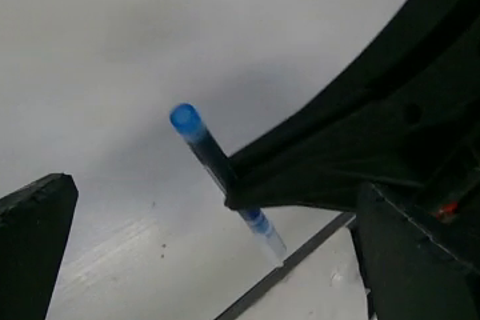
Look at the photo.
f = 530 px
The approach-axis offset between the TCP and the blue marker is 0.030 meters.
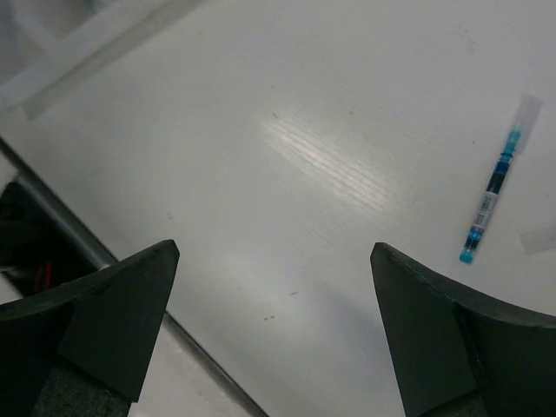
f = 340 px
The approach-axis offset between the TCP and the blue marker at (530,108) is 0.155 meters.
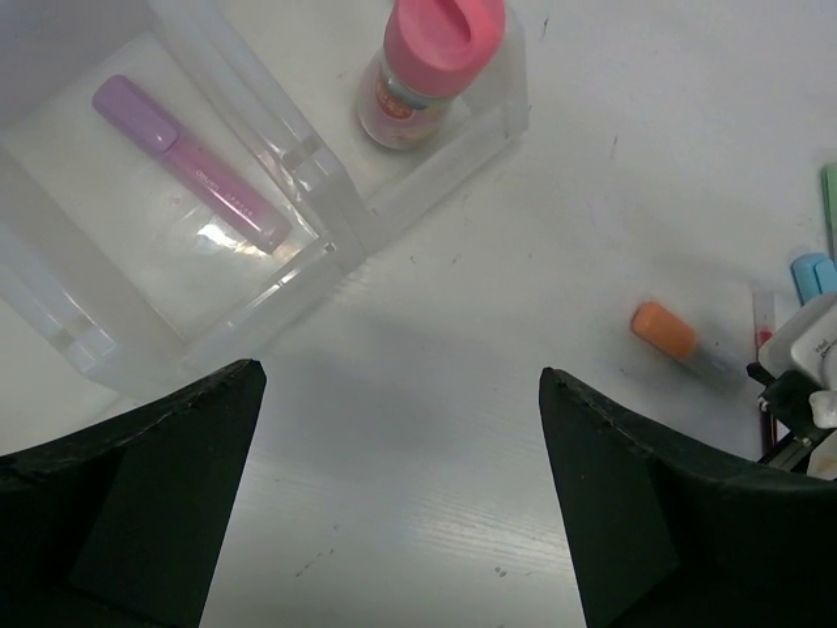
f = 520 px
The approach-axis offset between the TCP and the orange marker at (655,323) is 0.133 meters.
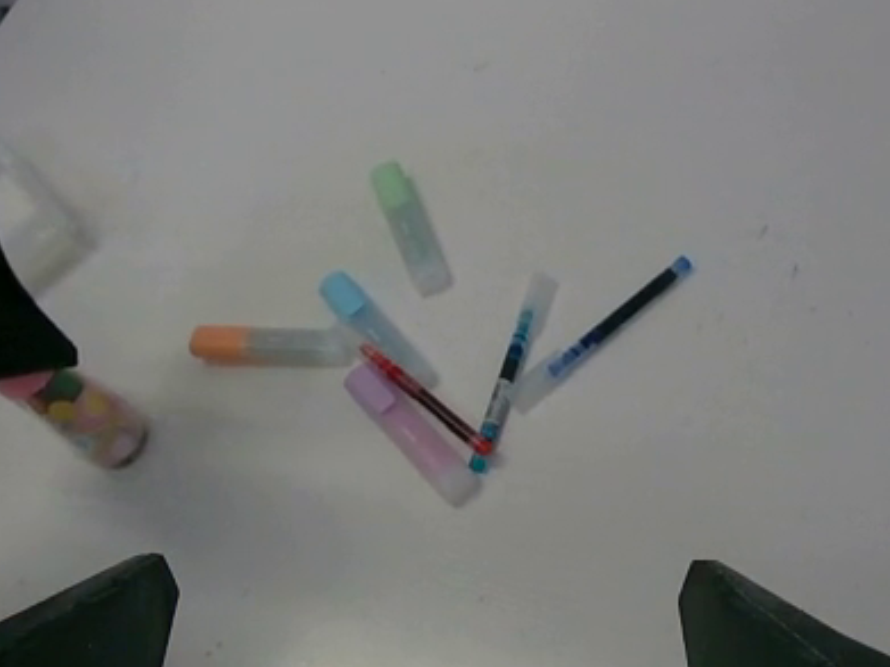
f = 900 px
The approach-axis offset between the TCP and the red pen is 0.326 meters.
